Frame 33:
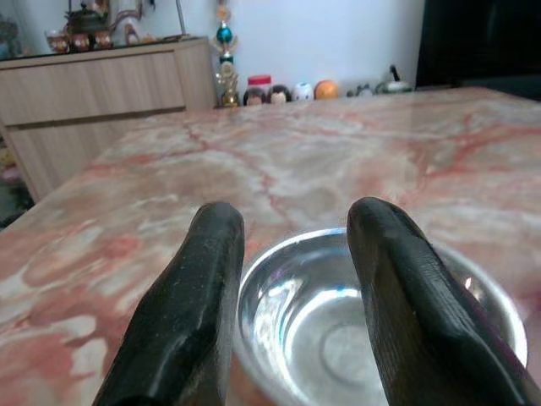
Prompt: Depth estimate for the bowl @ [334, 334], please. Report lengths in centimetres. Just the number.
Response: 22.1

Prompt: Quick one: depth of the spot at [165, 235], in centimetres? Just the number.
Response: 35.4

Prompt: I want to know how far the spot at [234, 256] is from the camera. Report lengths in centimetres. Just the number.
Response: 8.1

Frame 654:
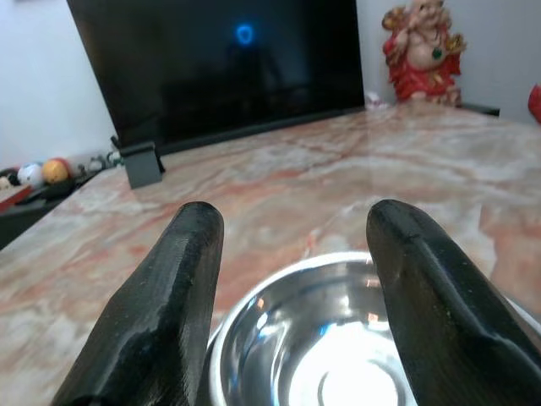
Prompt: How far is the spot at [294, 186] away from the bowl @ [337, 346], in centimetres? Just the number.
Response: 31.8

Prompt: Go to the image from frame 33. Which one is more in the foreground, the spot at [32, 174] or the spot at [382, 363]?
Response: spot at [382, 363]

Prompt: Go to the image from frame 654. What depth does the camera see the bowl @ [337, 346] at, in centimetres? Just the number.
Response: 21.9

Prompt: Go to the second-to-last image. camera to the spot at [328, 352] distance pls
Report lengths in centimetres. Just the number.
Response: 21.0

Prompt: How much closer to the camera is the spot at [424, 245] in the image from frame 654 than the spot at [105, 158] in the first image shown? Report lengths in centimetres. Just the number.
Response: 53.9

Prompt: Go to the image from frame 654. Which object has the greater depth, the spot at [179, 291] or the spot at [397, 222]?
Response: spot at [397, 222]

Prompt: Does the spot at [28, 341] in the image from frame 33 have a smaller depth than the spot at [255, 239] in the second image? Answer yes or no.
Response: Yes.

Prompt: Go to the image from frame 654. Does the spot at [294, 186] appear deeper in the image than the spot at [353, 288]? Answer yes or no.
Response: Yes.

